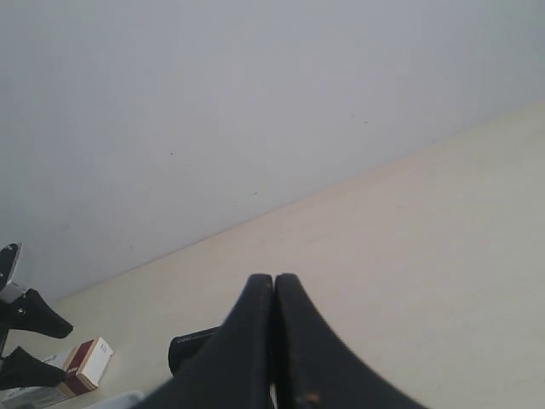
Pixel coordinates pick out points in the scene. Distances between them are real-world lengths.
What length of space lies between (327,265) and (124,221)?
387 millimetres

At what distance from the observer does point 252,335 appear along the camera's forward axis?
0.083 meters

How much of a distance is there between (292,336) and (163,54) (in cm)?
58.2

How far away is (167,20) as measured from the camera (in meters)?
0.578

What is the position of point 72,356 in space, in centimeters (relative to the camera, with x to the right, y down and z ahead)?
(-25.0, 21.3, 53.5)

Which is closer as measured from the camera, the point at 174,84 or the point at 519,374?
the point at 519,374

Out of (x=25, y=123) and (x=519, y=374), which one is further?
(x=25, y=123)

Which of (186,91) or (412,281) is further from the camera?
(186,91)

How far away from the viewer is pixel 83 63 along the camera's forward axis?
1.980ft

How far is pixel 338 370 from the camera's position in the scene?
0.235ft

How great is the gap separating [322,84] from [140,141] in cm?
29.4

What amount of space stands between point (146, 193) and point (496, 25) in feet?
1.913

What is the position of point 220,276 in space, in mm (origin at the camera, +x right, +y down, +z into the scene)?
(-75, 129, 611)

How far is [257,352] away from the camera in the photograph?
0.078 m

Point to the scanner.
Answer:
(192, 348)

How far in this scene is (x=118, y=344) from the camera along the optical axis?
573 mm

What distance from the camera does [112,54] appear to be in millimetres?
598

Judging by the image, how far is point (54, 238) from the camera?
74.1 centimetres
